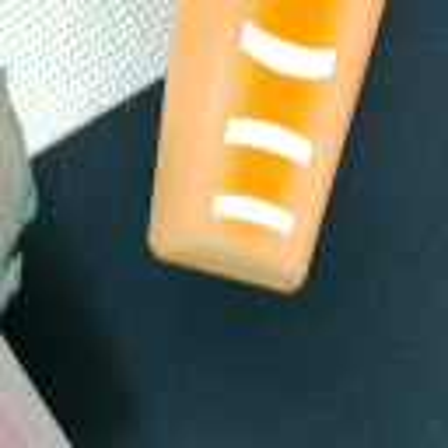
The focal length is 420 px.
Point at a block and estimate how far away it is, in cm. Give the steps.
Position in the image: (260, 96)
Edge pixels: (167, 103), (339, 148)
Size in the image = √((339 - 167)² + (148 - 103)²) = 178 px
Actual size ≈ 4.0 cm
Depth = focal length × actual size / size in the image = 420 × 4.0 / 178 = 9.4 cm
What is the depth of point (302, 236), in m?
0.101
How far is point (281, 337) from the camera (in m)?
0.139
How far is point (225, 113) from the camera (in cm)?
9.0
